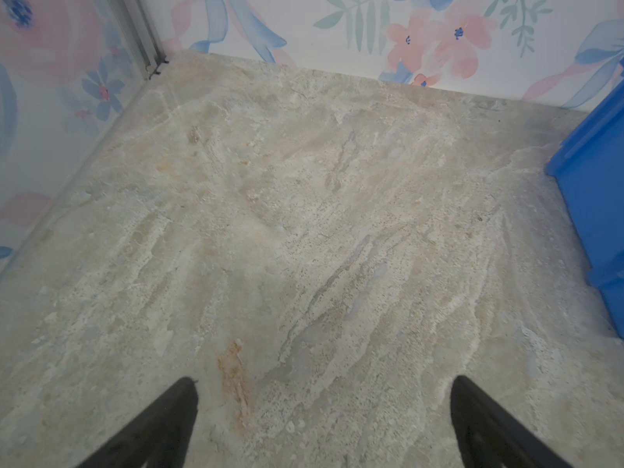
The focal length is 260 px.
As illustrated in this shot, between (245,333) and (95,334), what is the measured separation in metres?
0.111

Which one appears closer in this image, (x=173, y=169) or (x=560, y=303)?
(x=560, y=303)

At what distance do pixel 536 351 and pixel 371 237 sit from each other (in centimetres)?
15.9

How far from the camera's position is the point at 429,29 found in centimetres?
34.6

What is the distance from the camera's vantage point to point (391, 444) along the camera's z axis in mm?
171

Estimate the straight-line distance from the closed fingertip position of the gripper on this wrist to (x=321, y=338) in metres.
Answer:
0.113

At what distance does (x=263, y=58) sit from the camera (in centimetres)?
41.3

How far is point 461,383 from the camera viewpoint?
85 millimetres

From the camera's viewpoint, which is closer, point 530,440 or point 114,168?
point 530,440

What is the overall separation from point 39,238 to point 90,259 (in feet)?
0.180

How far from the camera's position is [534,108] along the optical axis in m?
0.361

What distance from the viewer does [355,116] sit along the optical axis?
340mm

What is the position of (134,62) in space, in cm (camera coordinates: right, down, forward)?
(-27.1, -24.7, 42.0)

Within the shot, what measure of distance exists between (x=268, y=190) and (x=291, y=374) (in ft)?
0.541

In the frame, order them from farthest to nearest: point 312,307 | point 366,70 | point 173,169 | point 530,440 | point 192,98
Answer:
point 366,70 → point 192,98 → point 173,169 → point 312,307 → point 530,440

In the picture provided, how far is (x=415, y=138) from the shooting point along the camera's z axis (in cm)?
32.2

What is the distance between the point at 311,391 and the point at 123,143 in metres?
0.315

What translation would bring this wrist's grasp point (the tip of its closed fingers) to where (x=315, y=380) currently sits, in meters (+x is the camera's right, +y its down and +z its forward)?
(-0.003, 0.049, 0.095)

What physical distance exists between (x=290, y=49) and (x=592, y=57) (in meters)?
0.422

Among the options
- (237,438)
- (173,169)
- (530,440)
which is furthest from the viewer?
(173,169)

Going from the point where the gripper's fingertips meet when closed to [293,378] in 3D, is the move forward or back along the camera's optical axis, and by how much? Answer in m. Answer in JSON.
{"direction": "forward", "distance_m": 0.096}

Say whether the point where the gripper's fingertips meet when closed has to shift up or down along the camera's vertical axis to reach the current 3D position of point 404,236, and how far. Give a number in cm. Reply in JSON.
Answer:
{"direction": "up", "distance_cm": 4.8}

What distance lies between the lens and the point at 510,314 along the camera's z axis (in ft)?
0.704

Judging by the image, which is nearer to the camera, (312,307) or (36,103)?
(312,307)

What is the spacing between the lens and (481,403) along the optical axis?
75 millimetres

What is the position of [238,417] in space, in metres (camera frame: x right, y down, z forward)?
(-0.049, 0.116, 0.179)

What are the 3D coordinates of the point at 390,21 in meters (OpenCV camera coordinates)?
(0.106, -0.268, 0.347)
